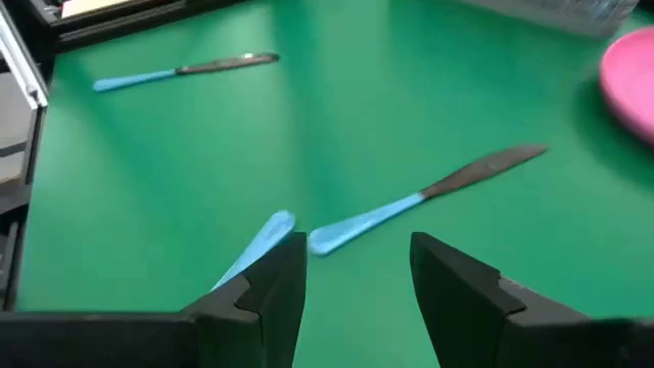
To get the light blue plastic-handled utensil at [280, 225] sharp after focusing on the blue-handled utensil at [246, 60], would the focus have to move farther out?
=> no
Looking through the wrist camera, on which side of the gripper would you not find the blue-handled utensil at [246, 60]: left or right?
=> right
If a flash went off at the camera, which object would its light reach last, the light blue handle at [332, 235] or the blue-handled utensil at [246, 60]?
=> the blue-handled utensil
